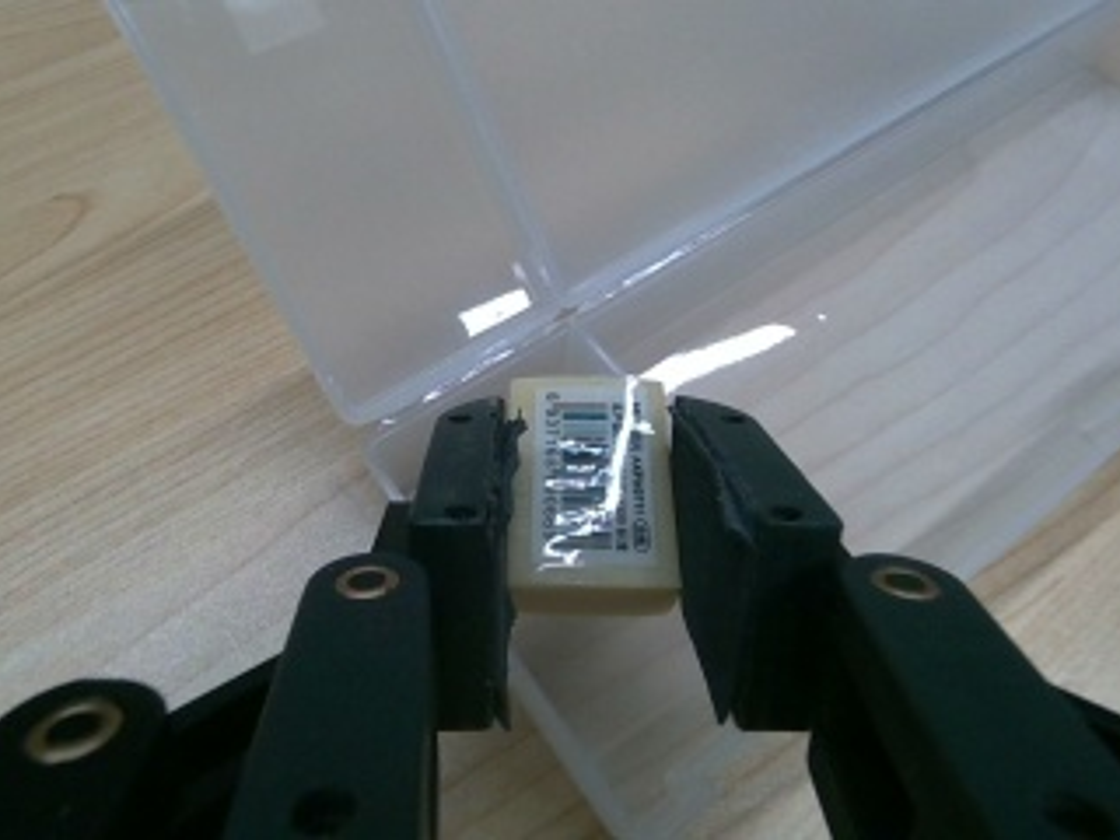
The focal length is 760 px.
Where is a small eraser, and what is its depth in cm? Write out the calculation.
Pixel: (593, 547)
Opposite edges: (593, 379), (593, 614)
Size in the image = 614 - 379 = 235 px
True size ≈ 2.9 cm
Depth = focal length * true size / size in the image = 760 * 2.9 / 235 = 9.4 cm
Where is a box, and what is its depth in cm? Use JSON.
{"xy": [866, 215], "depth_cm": 17.1}
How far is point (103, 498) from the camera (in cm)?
13.7
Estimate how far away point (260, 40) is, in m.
0.106
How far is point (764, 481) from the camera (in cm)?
7.8
